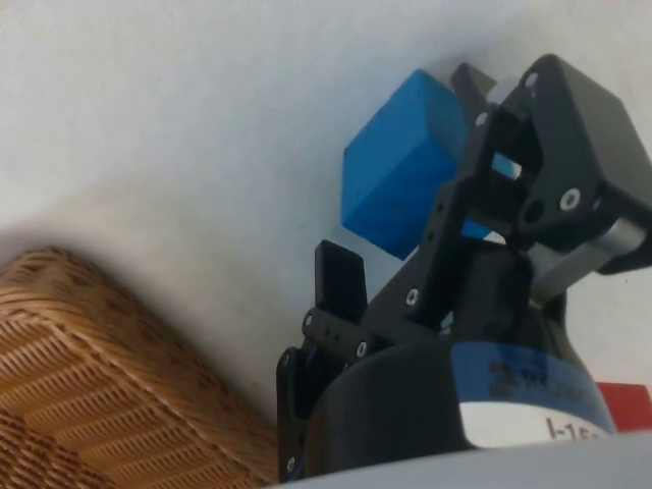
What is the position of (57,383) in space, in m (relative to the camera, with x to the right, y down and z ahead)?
(-0.161, 0.077, 0.373)

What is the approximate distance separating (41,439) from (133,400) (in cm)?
8.7

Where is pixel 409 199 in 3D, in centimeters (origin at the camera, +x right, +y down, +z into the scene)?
(2.9, -2.0, 22.4)

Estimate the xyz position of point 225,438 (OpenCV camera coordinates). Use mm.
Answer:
(-54, 97, 330)

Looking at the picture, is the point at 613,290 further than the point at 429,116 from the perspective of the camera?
Yes

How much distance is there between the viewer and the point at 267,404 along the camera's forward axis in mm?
412

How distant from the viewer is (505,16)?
0.229 metres

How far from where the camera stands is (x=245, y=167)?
279 millimetres

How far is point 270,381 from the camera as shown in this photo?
39.3 cm

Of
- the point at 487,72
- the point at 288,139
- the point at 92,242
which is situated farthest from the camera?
the point at 92,242

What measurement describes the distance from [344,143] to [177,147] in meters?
0.073

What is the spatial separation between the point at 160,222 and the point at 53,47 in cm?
9.2

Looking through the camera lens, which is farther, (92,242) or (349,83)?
(92,242)

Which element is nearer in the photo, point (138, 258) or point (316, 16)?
point (316, 16)

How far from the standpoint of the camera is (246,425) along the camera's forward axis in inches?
14.67

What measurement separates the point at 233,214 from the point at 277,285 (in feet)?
0.174

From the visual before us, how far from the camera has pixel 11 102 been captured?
26.0cm

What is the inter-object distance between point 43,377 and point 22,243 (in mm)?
97

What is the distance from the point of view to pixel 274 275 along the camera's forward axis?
327 millimetres

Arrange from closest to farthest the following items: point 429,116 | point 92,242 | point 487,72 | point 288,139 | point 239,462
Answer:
point 429,116, point 487,72, point 288,139, point 92,242, point 239,462

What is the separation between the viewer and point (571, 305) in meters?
0.337

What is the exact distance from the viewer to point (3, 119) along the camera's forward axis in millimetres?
266

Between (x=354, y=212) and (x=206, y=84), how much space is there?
0.269ft
